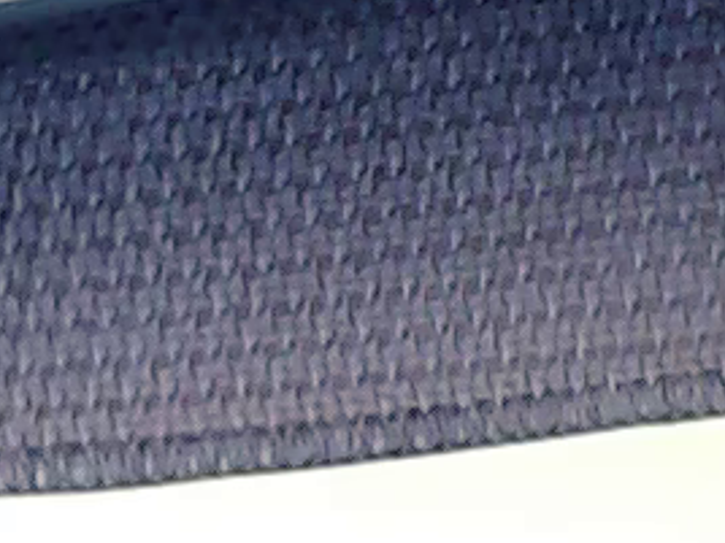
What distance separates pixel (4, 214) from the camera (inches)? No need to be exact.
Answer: around 11 inches
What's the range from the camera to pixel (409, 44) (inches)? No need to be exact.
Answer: around 11 inches
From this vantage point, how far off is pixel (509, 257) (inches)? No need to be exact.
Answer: around 11 inches
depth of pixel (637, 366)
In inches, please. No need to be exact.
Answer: around 11 inches
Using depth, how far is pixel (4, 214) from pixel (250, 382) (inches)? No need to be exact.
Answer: around 2 inches
